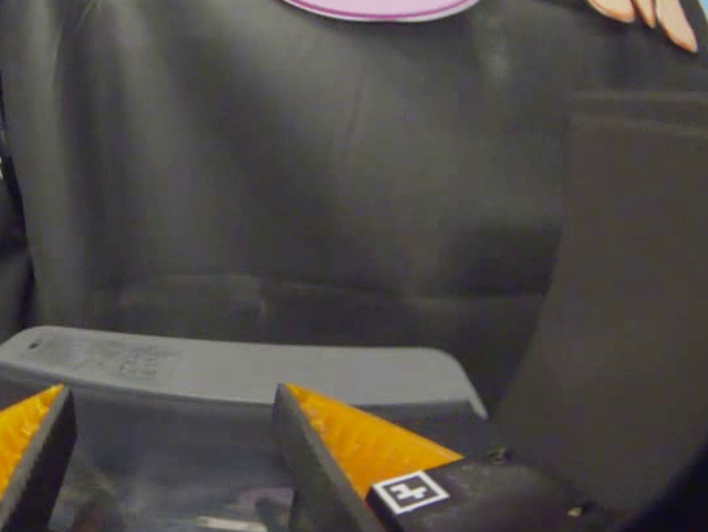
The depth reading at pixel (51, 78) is 35.9 centimeters.
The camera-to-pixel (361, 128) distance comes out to 43.6 centimeters.
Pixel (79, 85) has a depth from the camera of 37.7 centimeters.
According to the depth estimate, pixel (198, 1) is 36.8 centimeters from the camera.
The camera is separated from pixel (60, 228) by 42.6 centimeters.
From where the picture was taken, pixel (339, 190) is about 45.8 centimeters away.
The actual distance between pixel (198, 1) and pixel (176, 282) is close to 38.8 centimeters.
